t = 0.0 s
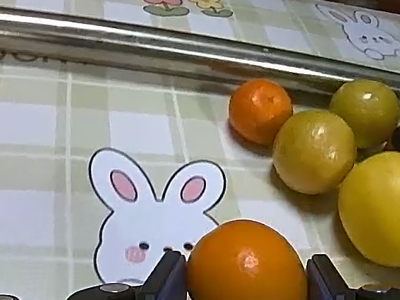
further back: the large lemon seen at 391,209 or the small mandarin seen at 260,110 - the small mandarin
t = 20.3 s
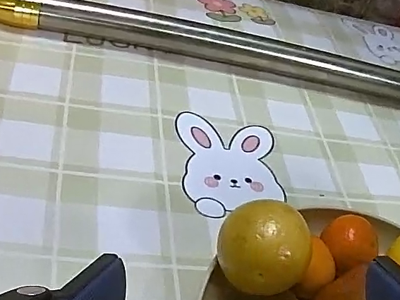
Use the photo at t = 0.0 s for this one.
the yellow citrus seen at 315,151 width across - 4.3 centimeters
